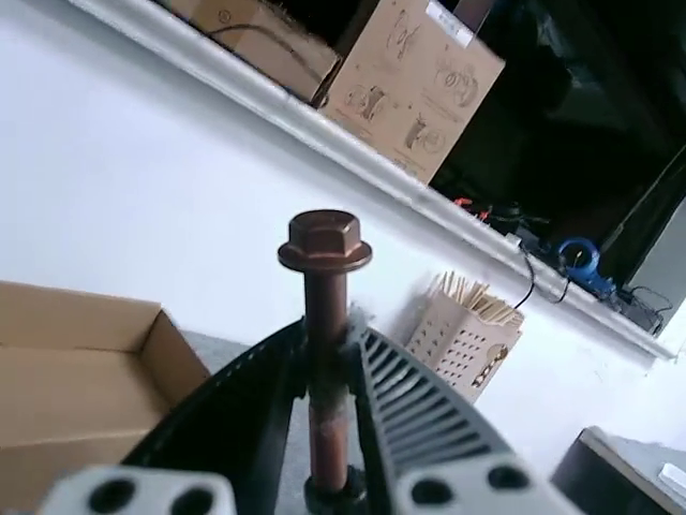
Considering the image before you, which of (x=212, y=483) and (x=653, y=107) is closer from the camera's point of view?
(x=212, y=483)

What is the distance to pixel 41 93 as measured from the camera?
36.9 centimetres

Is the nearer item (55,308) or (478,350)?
(55,308)

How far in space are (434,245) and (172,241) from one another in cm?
34.7

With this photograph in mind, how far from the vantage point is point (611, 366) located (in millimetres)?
1095

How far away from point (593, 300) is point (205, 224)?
30.02 inches

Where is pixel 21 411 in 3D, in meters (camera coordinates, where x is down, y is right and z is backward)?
(0.094, -0.198, -0.299)

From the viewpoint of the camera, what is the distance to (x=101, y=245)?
0.437m

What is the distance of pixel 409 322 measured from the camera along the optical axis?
698 millimetres

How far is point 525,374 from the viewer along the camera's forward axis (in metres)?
0.908

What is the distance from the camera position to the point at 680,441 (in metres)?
1.592

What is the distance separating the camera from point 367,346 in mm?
115

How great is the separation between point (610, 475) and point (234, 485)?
4.548 feet

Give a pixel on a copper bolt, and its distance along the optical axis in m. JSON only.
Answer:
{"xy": [325, 285], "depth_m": 0.114}

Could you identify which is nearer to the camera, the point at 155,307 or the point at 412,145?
the point at 155,307

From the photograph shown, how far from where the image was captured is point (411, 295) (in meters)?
0.676

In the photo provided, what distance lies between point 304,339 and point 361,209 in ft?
1.498

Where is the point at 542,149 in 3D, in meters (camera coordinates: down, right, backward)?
(-0.227, 0.416, -1.010)
